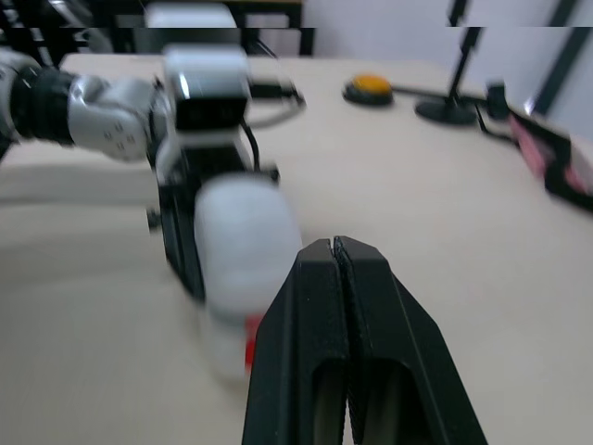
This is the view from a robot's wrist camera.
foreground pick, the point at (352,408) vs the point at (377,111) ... the point at (352,408)
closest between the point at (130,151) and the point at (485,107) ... the point at (130,151)
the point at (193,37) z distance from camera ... 190 millimeters
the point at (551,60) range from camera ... 697 millimeters
